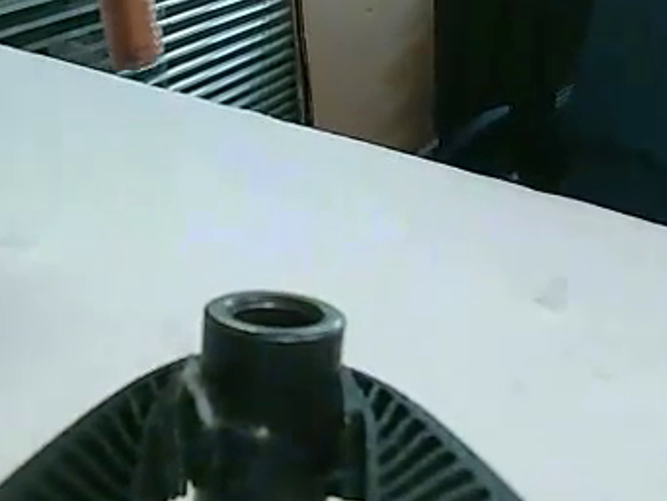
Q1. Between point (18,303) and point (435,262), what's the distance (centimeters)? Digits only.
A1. 18.2

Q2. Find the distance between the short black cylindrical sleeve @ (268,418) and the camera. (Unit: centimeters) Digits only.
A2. 11.5

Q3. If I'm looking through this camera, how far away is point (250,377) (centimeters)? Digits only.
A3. 11.4

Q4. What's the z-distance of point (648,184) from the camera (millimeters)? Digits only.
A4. 466

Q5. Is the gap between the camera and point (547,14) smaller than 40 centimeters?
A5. Nope.

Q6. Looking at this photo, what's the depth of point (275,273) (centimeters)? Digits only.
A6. 38.7

